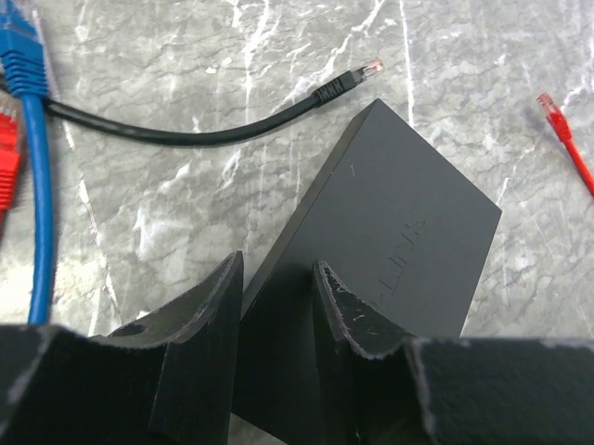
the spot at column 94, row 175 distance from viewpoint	0.151 metres
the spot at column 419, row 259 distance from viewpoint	0.175 metres
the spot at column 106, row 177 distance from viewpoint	0.152 metres
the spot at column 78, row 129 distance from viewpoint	0.152 metres
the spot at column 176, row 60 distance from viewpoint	0.175 metres
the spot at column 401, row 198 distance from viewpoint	0.174 metres
